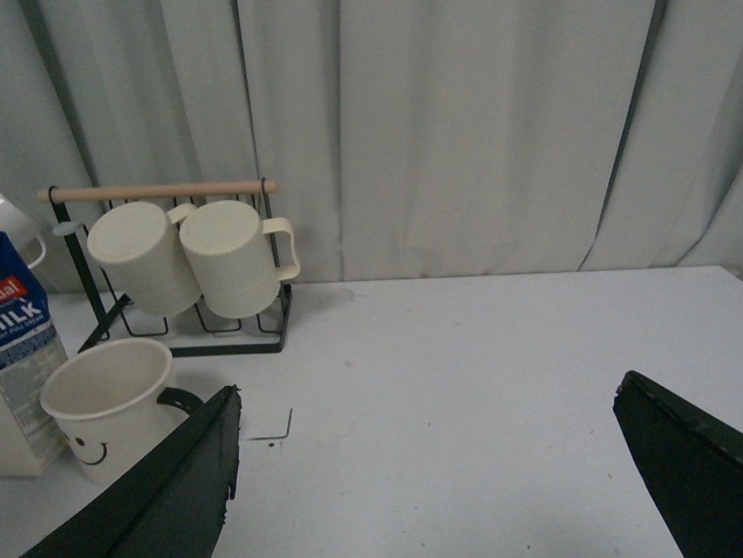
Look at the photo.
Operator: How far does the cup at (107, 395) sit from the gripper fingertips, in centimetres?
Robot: 39.5 centimetres
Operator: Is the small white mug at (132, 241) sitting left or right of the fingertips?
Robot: Left
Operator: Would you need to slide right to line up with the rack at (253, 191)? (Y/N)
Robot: N
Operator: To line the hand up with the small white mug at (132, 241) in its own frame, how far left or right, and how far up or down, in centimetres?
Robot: 22.7 centimetres to the left, 10.6 centimetres down
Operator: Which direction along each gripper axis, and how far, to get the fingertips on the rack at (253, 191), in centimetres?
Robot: 13.2 centimetres to the left, 8.7 centimetres down, 38.8 centimetres forward
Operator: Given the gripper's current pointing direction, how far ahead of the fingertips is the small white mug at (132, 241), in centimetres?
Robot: 30.6 centimetres
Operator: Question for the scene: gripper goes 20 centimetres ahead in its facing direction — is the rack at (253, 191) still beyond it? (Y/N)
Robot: Y
